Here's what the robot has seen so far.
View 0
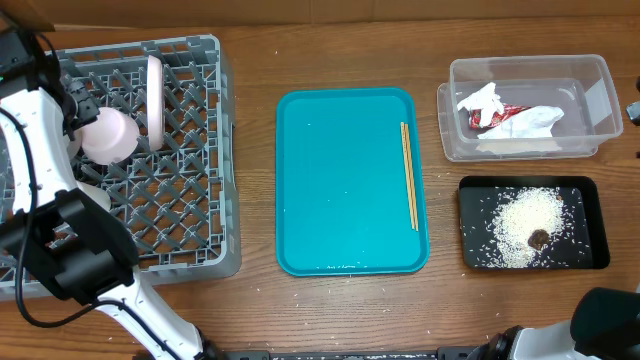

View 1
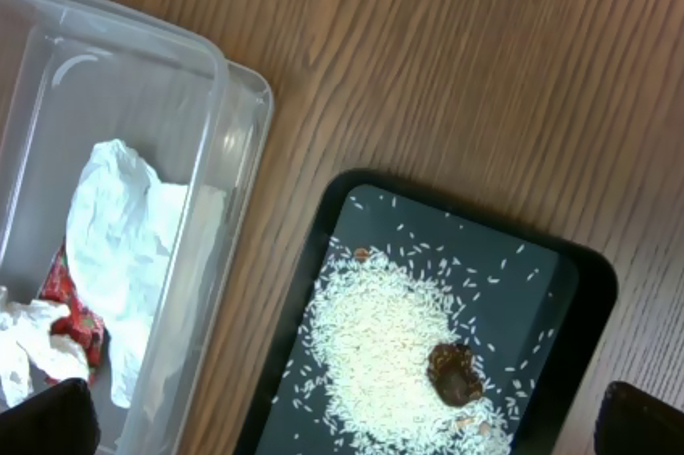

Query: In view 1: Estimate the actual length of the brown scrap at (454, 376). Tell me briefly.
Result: Approximately 45mm.
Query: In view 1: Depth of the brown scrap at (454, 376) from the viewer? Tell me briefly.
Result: Estimated at 361mm.
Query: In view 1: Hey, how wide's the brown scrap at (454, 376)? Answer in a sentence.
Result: It measures about 29mm.
